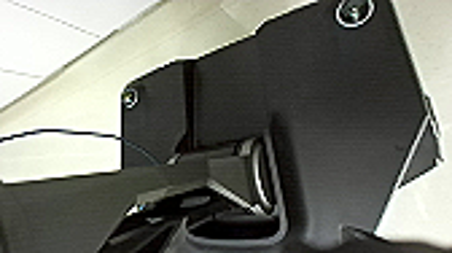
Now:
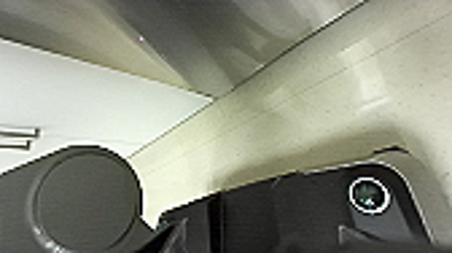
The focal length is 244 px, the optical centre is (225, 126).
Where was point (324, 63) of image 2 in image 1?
out of view
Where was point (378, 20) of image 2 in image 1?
out of view
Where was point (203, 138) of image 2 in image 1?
[169, 32]
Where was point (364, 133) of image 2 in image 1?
hidden
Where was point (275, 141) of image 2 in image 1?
[249, 28]
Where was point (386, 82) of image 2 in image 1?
out of view
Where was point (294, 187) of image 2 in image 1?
[282, 22]
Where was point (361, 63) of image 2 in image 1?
out of view
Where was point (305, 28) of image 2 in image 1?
out of view
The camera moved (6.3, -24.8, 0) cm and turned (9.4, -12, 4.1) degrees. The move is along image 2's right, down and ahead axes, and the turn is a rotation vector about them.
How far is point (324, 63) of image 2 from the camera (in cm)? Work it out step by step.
In image 1: out of view, so can't triangulate
Estimated depth: about 73.4 cm
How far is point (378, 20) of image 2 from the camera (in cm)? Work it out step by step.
In image 1: out of view, so can't triangulate
Estimated depth: about 65.8 cm
